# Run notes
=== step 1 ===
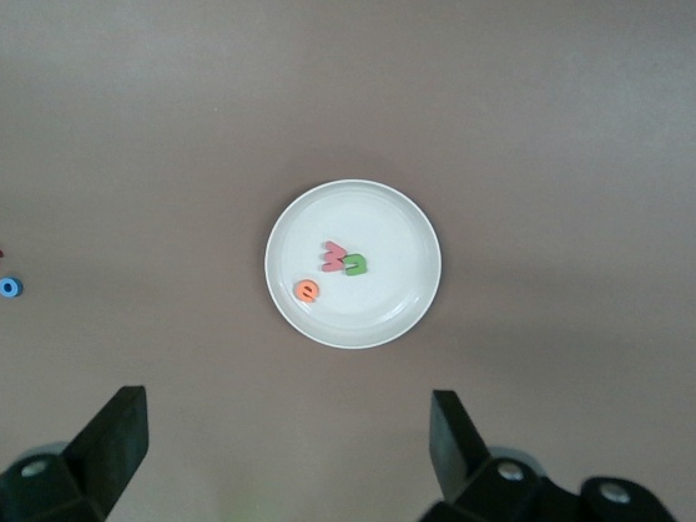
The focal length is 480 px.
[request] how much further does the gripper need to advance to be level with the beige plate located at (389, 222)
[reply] About 39.1cm.
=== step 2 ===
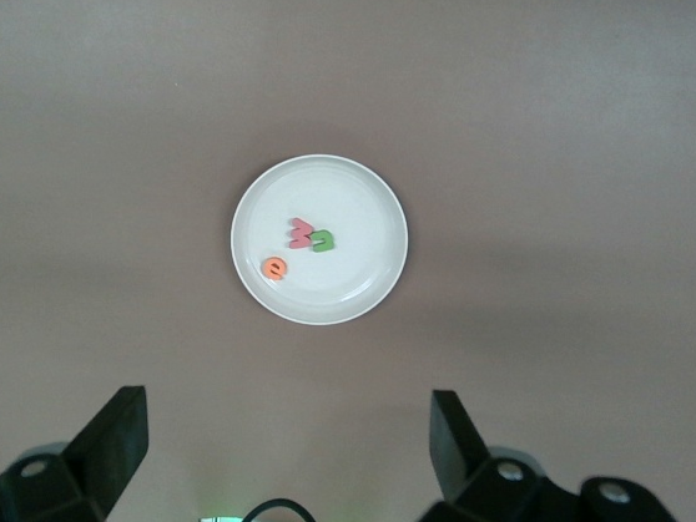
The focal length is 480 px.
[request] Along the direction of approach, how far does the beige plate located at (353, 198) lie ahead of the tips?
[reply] About 39.2cm.
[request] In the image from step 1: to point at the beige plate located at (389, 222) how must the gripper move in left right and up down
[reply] Right 8.8cm, up 1.8cm.
